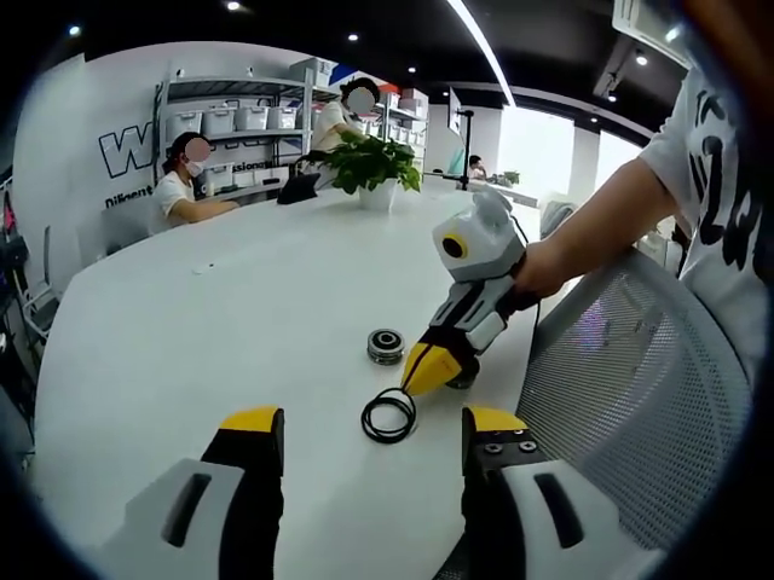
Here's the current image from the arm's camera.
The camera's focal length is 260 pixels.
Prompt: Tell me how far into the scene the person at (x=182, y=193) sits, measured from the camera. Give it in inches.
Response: Maybe 32.2 in.

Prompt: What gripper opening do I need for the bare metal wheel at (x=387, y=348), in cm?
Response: About 4.0 cm.

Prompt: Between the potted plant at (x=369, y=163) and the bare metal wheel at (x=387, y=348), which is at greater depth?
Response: The potted plant is the more distant one.

